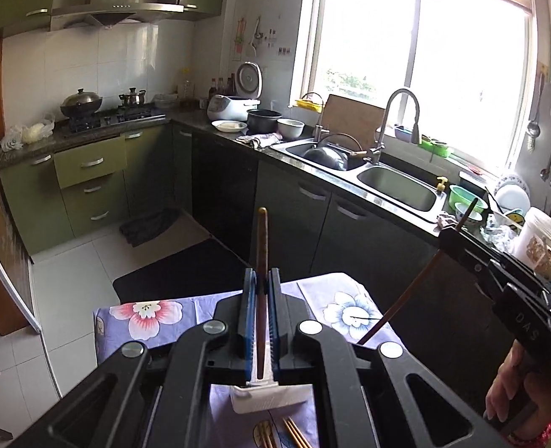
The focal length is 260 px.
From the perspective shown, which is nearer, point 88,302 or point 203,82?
point 88,302

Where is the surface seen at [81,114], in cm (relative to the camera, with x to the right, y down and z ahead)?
(-127.0, -71.8, 124.4)

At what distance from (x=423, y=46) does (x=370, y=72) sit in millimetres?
387

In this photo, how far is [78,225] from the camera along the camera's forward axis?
1.413 meters

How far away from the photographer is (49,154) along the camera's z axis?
1.043 m

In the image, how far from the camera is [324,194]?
3.265 ft

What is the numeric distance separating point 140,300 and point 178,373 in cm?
145.2

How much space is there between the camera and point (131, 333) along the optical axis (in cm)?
42.4

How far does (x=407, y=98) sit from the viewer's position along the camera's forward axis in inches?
45.95

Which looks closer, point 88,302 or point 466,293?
point 466,293

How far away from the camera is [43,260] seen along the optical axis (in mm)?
1276

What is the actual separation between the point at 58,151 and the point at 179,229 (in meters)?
1.057

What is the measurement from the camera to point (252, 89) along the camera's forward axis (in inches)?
61.56

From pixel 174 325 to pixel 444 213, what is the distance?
3.055 ft

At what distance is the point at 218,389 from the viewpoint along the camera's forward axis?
37.2 cm

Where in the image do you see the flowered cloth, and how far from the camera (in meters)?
(143, 316), 0.464 meters

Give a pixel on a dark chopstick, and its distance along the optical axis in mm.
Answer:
(262, 274), 123 mm

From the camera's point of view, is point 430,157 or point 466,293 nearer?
point 466,293

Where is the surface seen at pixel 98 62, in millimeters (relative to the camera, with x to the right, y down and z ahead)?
(-1348, -1240, 1354)
